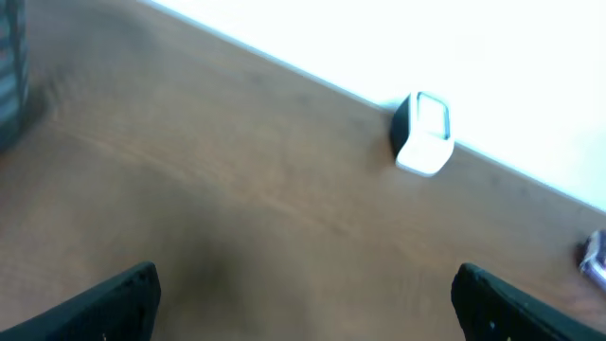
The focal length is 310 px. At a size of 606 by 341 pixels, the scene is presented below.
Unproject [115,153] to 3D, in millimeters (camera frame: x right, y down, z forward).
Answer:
(-197, -18, 316)

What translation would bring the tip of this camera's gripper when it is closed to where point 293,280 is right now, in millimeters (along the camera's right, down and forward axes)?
(-11, 76, 213)

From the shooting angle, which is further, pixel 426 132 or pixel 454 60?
pixel 454 60

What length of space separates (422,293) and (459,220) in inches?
7.34

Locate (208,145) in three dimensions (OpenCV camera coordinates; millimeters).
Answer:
(-118, -32, 376)

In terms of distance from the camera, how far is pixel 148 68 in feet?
1.378

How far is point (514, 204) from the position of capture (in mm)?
622

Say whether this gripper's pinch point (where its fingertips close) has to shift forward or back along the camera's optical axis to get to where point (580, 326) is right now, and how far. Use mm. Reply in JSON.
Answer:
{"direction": "back", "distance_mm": 35}

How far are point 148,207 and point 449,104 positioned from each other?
0.579 metres

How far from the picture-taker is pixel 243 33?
562 millimetres

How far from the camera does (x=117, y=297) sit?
0.247ft

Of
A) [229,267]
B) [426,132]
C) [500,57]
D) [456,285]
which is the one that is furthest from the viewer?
[500,57]

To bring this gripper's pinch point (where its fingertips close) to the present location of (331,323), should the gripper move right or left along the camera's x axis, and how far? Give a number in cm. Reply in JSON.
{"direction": "right", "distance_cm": 2.7}

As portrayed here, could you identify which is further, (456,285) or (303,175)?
(303,175)

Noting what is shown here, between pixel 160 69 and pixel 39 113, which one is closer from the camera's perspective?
pixel 39 113

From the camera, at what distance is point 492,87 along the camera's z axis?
0.592 metres

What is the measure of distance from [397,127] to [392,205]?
17.1 centimetres

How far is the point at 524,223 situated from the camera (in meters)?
0.589

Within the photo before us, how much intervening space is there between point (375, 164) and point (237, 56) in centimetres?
30.3

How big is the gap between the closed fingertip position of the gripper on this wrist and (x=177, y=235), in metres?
0.229

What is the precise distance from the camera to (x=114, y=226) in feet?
0.883

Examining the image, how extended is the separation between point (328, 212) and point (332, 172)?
0.074m

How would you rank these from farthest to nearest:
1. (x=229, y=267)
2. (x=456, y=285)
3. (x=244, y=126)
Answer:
(x=244, y=126) > (x=229, y=267) > (x=456, y=285)

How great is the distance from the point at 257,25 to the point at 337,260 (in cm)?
43.3

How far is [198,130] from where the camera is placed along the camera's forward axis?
1.266 ft

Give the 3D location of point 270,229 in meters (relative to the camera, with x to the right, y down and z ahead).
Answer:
(-0.038, 0.064, 0.336)

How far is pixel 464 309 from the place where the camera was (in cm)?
8.9
